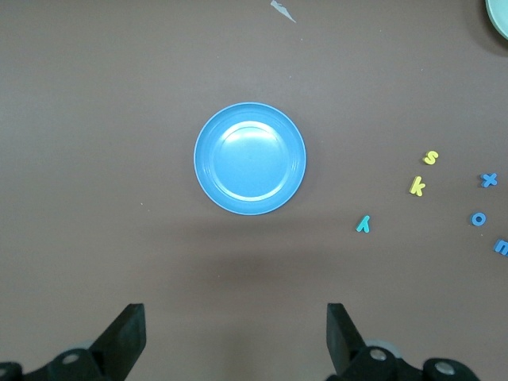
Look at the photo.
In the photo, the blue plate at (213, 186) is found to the left of the gripper.
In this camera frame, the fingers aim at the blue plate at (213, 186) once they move up.
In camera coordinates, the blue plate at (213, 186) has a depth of fifty-six centimetres.
